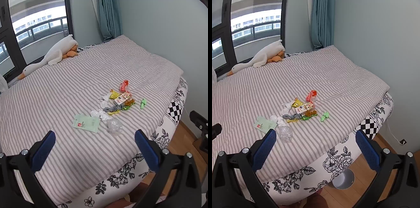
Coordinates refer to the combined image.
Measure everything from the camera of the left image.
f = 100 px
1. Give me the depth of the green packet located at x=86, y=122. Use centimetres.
55.1 cm.
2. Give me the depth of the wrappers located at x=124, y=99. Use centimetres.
59.8 cm.
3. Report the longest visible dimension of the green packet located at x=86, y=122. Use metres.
0.152 m.
